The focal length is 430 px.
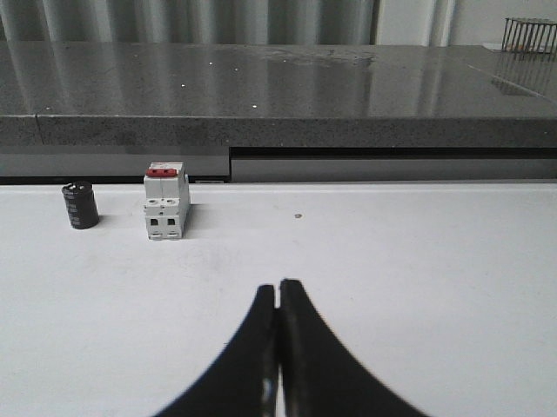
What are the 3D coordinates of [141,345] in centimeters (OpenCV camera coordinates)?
(-10.4, 11.4, 33.5)

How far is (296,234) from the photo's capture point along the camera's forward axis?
0.476 metres

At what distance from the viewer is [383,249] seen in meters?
0.452

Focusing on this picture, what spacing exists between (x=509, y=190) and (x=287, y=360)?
1.899ft

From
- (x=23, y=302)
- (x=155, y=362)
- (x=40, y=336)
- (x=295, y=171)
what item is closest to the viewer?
(x=155, y=362)

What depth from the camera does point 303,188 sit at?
22.73 inches

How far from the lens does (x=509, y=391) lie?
301 mm

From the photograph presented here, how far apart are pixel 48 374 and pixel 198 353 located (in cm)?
10.6

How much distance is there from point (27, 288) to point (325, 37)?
0.863 meters

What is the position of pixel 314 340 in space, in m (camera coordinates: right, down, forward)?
(0.007, 0.027, 0.083)

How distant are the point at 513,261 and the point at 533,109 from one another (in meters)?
0.252

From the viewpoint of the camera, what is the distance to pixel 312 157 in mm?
581

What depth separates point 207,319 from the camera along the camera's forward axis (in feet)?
1.180

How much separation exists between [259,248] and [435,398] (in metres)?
0.217

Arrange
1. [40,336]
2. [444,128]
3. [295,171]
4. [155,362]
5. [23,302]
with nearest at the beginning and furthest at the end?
[155,362] → [40,336] → [23,302] → [444,128] → [295,171]

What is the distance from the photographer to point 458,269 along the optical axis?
1.389ft

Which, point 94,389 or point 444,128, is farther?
point 444,128

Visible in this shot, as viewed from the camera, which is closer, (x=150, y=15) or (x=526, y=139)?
(x=526, y=139)

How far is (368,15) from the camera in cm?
101.0

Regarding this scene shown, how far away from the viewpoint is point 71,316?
0.360 meters

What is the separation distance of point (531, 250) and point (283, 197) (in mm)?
282

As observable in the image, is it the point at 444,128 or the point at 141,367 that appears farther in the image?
the point at 444,128

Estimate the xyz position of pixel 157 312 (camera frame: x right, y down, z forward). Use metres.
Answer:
(-0.100, 0.097, 0.366)
